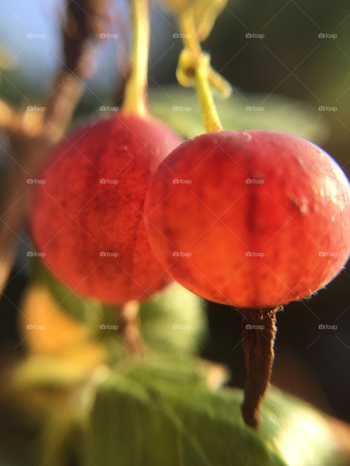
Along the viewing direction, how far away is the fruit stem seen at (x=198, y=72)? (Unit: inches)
It's 1.2 in away.
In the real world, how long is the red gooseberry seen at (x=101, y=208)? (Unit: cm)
That's around 1.0 cm.
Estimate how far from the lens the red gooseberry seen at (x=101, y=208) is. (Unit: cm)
Somewhere near 2.9 cm.
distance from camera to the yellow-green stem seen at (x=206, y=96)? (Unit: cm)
The yellow-green stem seen at (x=206, y=96) sits about 2.8 cm away.
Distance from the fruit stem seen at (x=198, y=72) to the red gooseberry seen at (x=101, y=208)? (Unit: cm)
It's about 0.9 cm.
